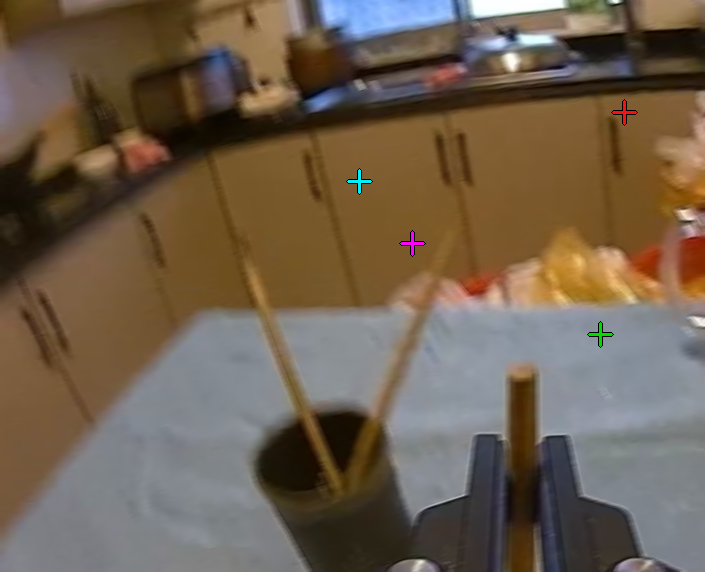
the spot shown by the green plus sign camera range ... 527 millimeters.
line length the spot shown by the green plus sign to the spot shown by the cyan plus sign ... 1146 millimeters.
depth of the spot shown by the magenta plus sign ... 1644 millimeters.
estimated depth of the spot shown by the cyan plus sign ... 1608 millimeters.
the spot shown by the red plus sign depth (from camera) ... 1266 millimeters.
